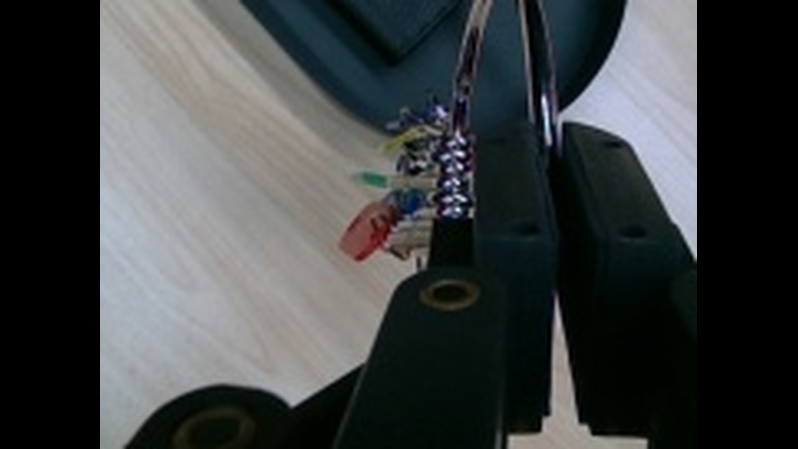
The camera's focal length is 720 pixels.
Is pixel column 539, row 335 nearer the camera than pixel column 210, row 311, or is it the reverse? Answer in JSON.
{"estimate": "pixel column 539, row 335"}
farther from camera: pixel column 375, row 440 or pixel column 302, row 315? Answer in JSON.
{"estimate": "pixel column 302, row 315"}
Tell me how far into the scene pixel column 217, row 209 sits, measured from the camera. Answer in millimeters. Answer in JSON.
{"estimate_mm": 315}
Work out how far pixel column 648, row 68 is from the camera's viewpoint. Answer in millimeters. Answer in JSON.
{"estimate_mm": 332}
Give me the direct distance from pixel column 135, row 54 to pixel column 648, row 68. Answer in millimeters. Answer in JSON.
{"estimate_mm": 231}
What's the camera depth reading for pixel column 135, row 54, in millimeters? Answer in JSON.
{"estimate_mm": 305}
